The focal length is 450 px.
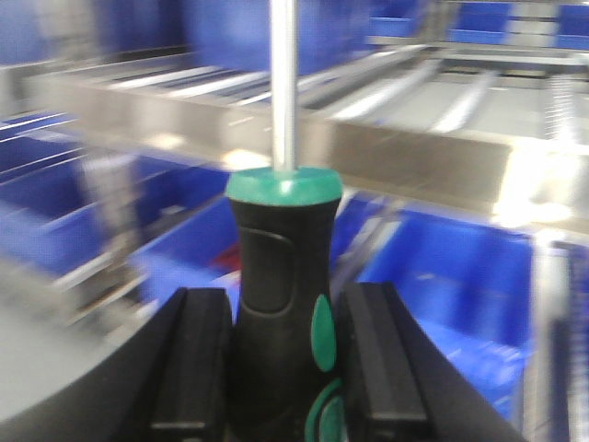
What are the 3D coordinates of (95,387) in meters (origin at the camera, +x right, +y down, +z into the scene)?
(-0.030, 0.030, 0.073)

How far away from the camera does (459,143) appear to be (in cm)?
51.0

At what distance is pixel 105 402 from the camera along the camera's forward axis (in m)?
0.069

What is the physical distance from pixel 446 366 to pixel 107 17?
122.9 cm

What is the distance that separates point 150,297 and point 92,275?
0.243 metres

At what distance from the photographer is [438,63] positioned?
3.991ft

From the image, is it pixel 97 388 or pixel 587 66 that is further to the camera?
pixel 587 66

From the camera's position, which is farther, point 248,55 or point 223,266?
point 223,266

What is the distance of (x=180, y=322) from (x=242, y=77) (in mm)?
956

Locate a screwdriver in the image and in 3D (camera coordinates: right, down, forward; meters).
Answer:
[276, 266], at (-0.002, 0.015, 0.100)

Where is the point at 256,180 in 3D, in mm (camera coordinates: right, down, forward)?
(-6, -4, 102)

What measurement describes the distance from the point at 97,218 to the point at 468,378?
95.8 cm

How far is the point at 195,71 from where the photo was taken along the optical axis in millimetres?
1068

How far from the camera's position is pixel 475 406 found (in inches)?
2.83

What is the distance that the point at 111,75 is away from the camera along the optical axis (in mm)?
944

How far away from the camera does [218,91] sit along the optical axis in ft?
2.895

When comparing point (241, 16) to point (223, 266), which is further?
point (223, 266)

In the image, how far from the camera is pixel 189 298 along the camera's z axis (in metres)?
0.108
